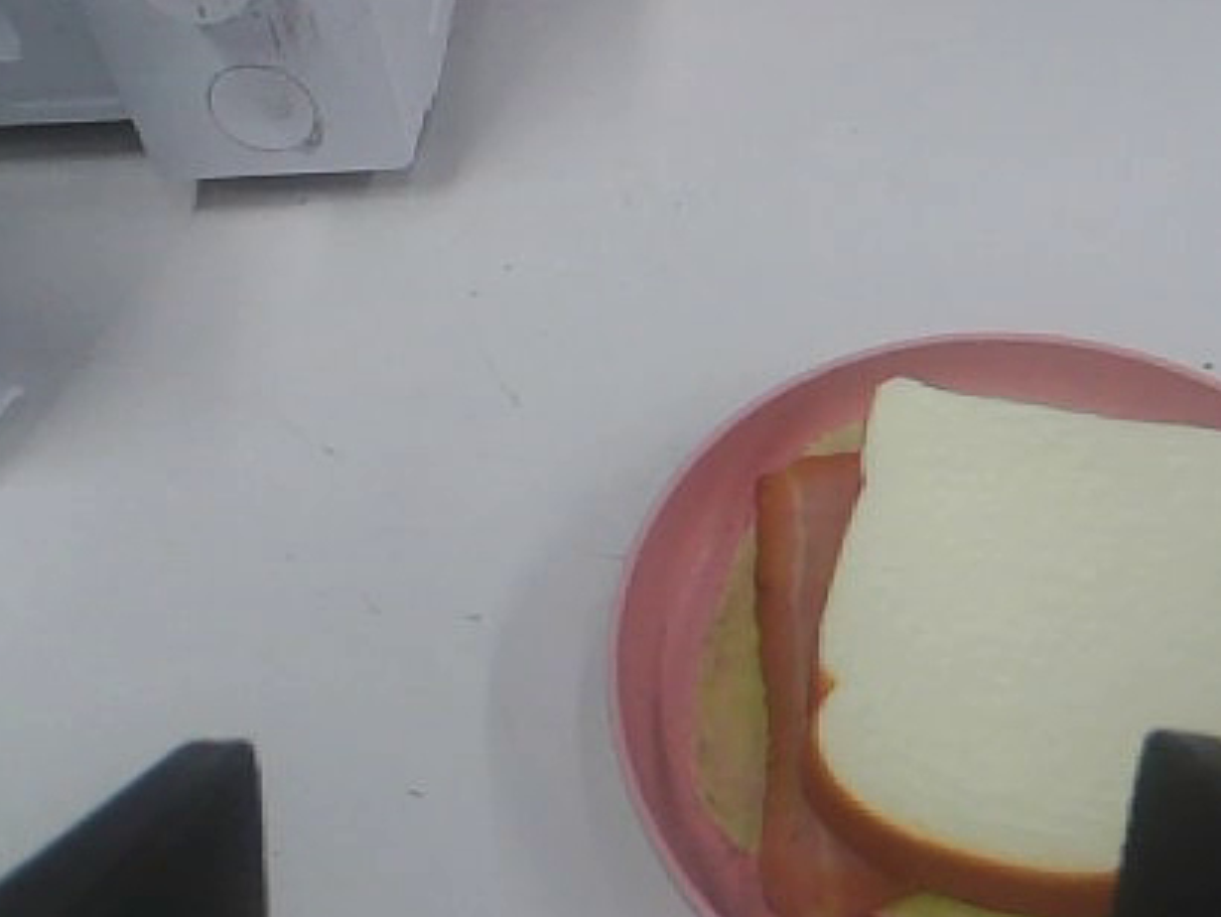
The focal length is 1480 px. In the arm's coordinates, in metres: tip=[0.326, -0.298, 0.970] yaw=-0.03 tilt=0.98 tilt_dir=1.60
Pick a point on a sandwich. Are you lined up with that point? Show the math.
Sandwich: pixel (1049, 635)
Where the gripper would land if it went straight down: below the image
Offset right in the image ≈ 0.073 m
Offset up in the image ≈ 0.121 m
Image right, in the arm's axes = (cos(yaw), sin(yaw)) = (cos(-0.03), sin(-0.03)) = (1.000, -0.030)
Image up, in the arm's axes = (-sin(yaw), cos(yaw)) = (0.030, 1.000)
Move = offset right × image right + offset up × image up = 0.073 × (1.000, -0.030) + 0.121 × (0.030, 1.000) = (0.077, 0.119) m
New position = tip + move = (0.326, -0.298) + (0.077, 0.119) = (0.403, -0.179) m
Length of the move = √(0.077² + 0.119²) = 0.142 m
Lined up (within 0.02 m)? 0.142 ≥ 0.02, so no
